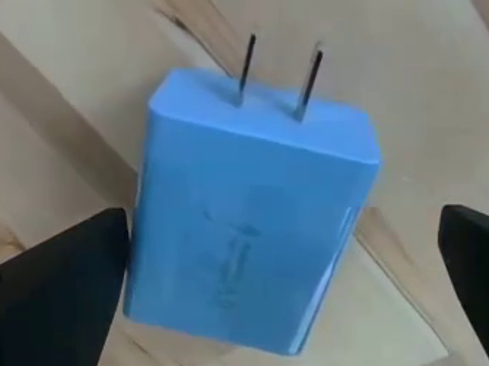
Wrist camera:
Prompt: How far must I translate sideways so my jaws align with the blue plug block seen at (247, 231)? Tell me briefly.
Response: Measured left/right from the fingertips, the blue plug block seen at (247, 231) sits 0.4 inches left.

